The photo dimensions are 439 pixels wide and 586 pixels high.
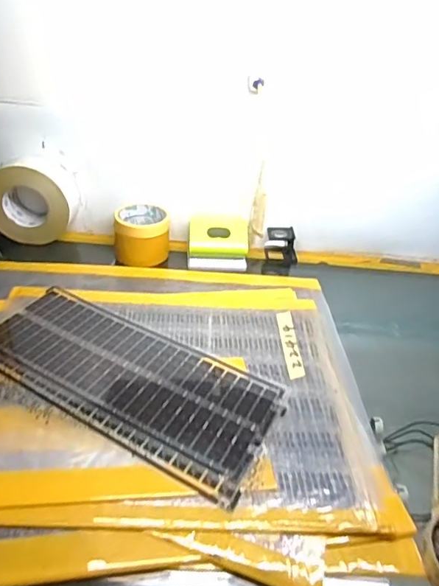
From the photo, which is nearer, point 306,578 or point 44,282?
point 306,578

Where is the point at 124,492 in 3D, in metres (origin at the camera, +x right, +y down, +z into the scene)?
(-0.089, 0.182, 0.445)

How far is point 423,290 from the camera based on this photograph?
95.6 centimetres

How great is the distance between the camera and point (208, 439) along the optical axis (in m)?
0.493

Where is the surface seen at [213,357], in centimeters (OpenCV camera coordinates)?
(-0.8, 7.9, 59.1)

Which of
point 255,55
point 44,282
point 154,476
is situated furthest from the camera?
point 255,55

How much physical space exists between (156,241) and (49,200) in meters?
0.189

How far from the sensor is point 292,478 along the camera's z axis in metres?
0.468

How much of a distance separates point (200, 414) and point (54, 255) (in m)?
0.490

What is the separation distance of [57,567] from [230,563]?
14.0 cm

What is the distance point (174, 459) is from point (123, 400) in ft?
0.306

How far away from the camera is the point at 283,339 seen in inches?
25.12

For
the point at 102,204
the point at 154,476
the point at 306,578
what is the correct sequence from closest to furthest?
the point at 306,578 < the point at 154,476 < the point at 102,204

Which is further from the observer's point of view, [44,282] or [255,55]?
[255,55]

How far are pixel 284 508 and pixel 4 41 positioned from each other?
74.1cm

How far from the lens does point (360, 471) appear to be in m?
0.484

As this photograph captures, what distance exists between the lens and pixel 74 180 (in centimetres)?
77.8

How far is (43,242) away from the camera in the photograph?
2.608 ft

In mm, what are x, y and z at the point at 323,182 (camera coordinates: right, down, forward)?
(261, -279, 1127)

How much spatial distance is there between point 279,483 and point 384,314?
597 mm

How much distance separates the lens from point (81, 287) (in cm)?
71.5

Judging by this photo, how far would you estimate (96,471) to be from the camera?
1.494 ft

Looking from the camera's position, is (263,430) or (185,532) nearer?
(185,532)
